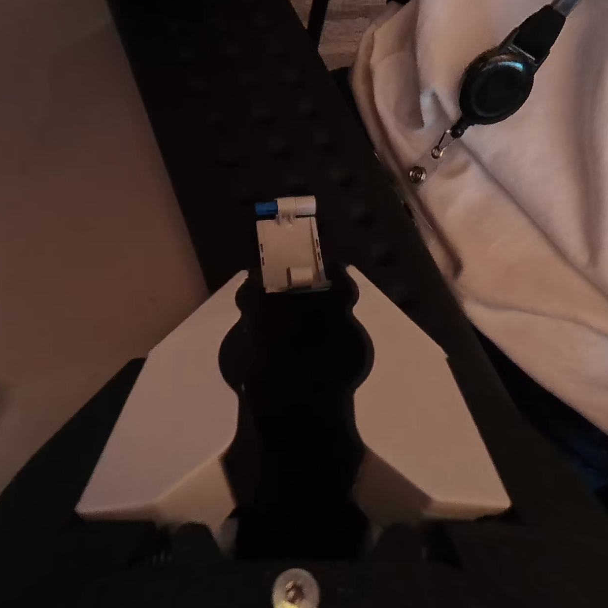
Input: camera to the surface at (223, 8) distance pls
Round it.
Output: approx. 9 in
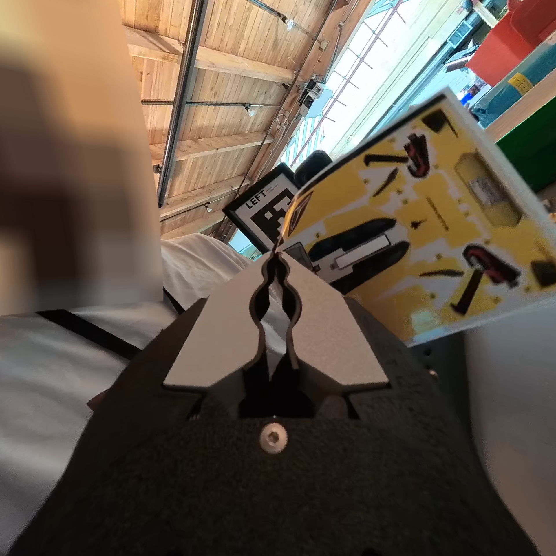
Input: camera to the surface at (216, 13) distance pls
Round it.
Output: approx. 104 in
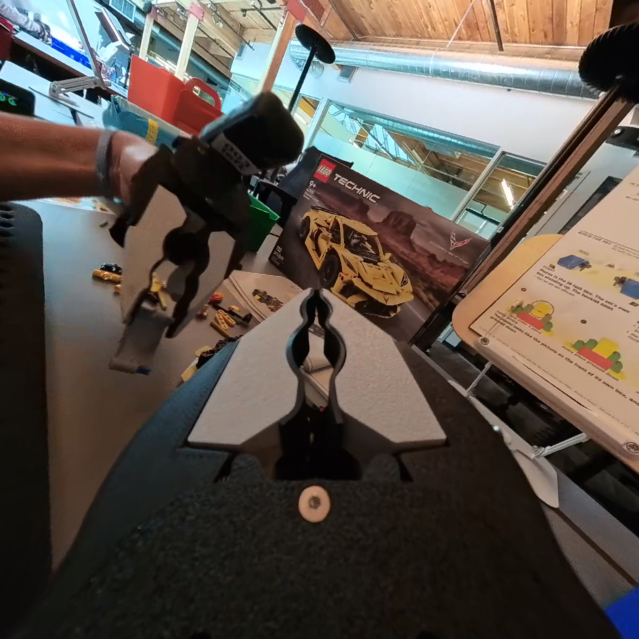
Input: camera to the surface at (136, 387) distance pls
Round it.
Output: approx. 9 in
